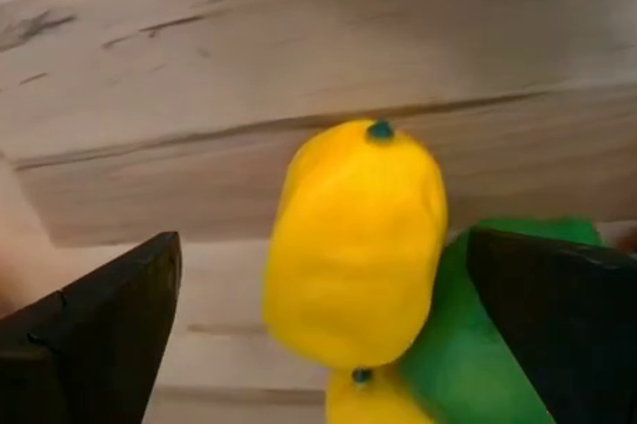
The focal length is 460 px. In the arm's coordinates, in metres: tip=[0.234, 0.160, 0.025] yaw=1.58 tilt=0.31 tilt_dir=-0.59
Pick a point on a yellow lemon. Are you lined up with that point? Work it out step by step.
Yellow lemon: pixel (362, 221)
Going straight down, the gripper lands at: (329, 248)
Error right in the picture ≈ 0.007 m
Error up in the picture ≈ 0.012 m
Picture right, in the arm's axes = (cos(yaw), sin(yaw)) = (cos(1.58), sin(1.58)) = (-0.009, 1.000)
Picture up, in the arm's axes = (-sin(yaw), cos(yaw)) = (-1.000, -0.009)
Move = error right × picture right + error up × picture up = 0.007 × (-0.009, 1.000) + 0.012 × (-1.000, -0.009) = (-0.012, 0.007) m
Goal = tip + move = (0.234, 0.160) + (-0.012, 0.007) = (0.222, 0.167) m
Distance to move = √((-0.012)² + 0.007²) = 0.014 m
Lined up (within 0.02 m)? 0.014 < 0.02, so yes
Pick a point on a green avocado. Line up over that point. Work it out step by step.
Green avocado: pixel (462, 373)
Going straight down, the gripper lands at: (329, 248)
Error right in the picture ≈ 0.035 m
Error up in the picture ≈ -0.027 m
Picture right, in the arm's axes = (cos(yaw), sin(yaw)) = (cos(1.58), sin(1.58)) = (-0.009, 1.000)
Picture up, in the arm's axes = (-sin(yaw), cos(yaw)) = (-1.000, -0.009)
Move = error right × picture right + error up × picture up = 0.035 × (-0.009, 1.000) + (-0.027) × (-1.000, -0.009) = (0.027, 0.035) m
Goal = tip + move = (0.234, 0.160) + (0.027, 0.035) = (0.261, 0.195) m
Distance to move = √(0.027² + 0.035²) = 0.044 m
Lined up already (within 0.02 m)? 0.044 ≥ 0.02, so no
